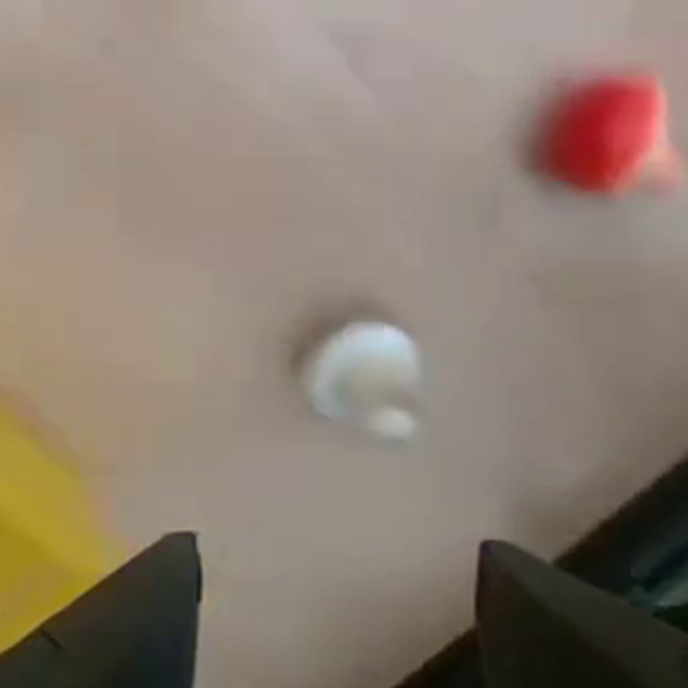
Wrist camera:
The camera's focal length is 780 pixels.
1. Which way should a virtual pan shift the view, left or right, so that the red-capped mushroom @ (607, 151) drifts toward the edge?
left
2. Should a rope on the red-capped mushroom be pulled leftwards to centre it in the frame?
yes
